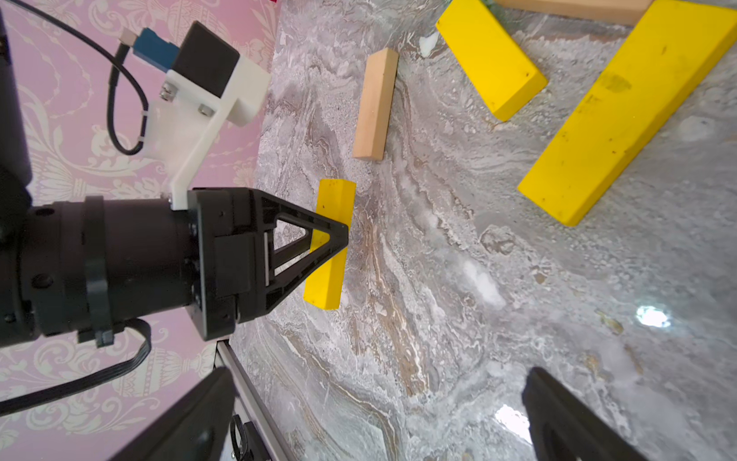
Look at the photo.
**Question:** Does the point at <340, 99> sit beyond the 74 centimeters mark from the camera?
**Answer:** No

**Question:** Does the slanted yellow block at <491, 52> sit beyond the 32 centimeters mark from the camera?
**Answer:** No

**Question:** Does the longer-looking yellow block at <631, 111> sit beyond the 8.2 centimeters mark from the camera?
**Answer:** Yes

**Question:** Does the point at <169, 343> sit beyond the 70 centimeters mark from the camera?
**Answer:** No

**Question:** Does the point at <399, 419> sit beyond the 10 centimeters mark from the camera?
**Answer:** Yes

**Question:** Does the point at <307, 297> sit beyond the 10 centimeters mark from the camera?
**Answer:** Yes

